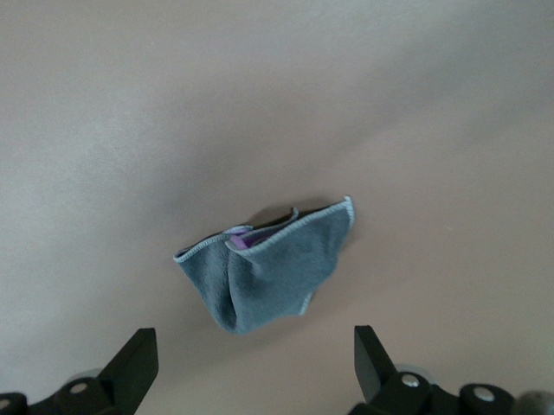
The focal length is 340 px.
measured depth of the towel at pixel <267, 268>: 28.3 cm
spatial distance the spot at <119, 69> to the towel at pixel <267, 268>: 20.3 cm
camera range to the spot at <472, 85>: 26.4 cm
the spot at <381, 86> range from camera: 26.7 cm
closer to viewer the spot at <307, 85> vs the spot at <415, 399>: the spot at <415, 399>
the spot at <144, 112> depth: 28.3 cm
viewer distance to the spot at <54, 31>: 25.9 cm
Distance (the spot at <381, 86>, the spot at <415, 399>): 23.4 cm
